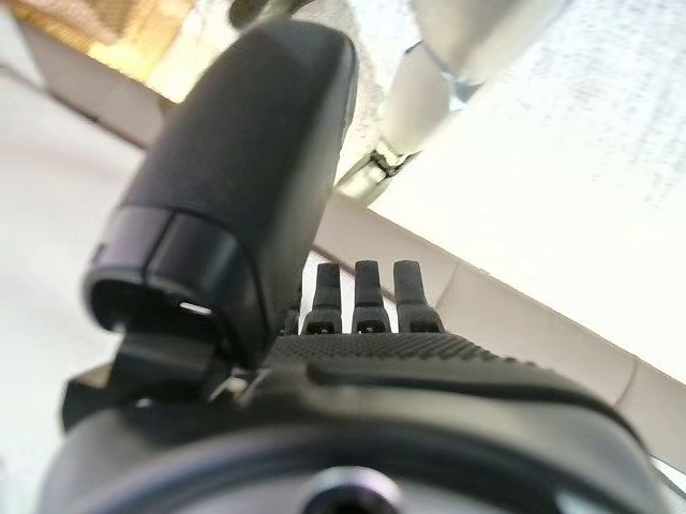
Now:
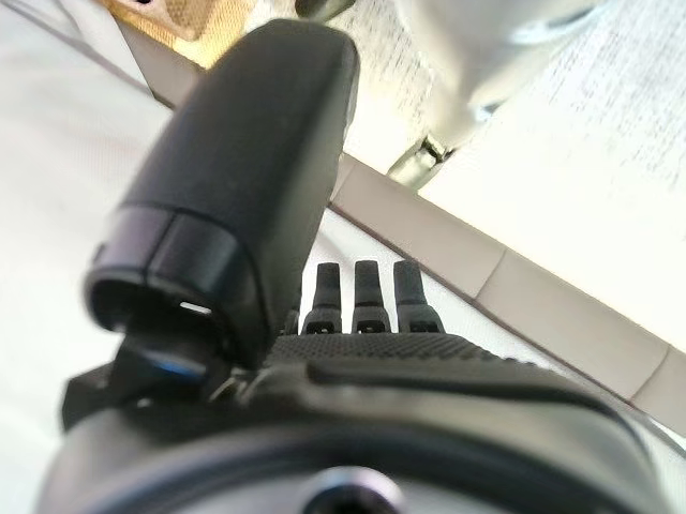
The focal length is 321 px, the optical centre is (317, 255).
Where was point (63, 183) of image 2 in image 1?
out of view
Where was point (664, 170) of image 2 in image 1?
[604, 180]
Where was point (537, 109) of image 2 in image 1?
[480, 122]
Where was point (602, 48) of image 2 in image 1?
[537, 63]
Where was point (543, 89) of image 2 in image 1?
[485, 102]
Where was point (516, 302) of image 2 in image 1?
[478, 318]
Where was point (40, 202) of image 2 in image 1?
out of view
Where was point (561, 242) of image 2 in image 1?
[514, 255]
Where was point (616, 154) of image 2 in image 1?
[559, 165]
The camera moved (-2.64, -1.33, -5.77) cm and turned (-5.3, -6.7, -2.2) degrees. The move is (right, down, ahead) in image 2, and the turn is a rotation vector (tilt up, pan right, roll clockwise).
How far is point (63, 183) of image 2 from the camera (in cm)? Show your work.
Same point in image 1: out of view, so can't triangulate
Estimated depth ≈ 38.2 cm
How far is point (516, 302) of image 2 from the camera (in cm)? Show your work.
Same point in image 1: (478, 318)
Lens distortion: small
With the camera's turn undone = (478, 318) rotated by (5.3, 6.7, 2.2) degrees = (523, 298)
Shift in x = 523 − 516 = 7 px, too small to triangulate
Estimated depth ≈ 40.9 cm
